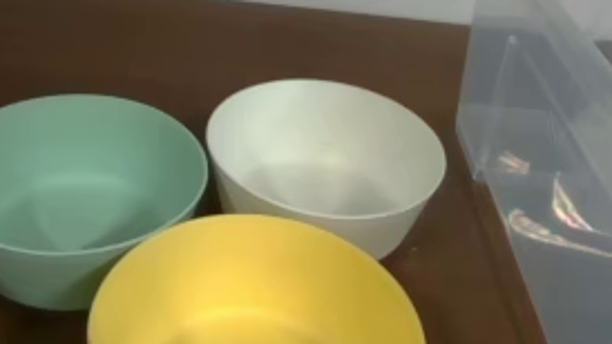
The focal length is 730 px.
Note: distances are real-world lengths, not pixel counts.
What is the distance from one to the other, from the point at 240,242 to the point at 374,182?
0.395 ft

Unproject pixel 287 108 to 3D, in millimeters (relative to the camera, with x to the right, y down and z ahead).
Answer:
(-11, -36, 401)

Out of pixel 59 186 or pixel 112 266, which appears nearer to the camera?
pixel 112 266

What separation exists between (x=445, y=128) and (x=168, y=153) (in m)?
0.201

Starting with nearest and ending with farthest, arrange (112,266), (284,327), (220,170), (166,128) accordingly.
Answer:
(112,266) < (284,327) < (220,170) < (166,128)

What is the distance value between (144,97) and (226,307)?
200 mm

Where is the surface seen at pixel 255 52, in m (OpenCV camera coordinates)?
(-0.038, -0.089, 0.535)

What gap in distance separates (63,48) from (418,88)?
25.6 cm

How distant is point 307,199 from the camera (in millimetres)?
398

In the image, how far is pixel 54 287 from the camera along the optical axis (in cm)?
29.2

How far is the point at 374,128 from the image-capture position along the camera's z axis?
1.322 feet

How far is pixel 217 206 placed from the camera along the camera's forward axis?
375mm

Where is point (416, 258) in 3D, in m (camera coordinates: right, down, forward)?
(0.055, 0.042, 0.371)

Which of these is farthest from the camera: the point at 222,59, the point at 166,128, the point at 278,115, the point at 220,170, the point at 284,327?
the point at 222,59

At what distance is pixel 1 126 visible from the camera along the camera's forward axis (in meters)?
0.342

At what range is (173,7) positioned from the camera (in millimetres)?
581

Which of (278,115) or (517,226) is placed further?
(278,115)

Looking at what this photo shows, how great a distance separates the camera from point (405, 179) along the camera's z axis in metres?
0.384

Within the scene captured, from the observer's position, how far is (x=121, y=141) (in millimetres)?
373

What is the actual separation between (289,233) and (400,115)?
121mm

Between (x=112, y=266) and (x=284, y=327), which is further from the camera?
(x=284, y=327)

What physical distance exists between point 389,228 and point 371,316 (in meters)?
0.055

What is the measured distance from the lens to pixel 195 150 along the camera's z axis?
13.49 inches
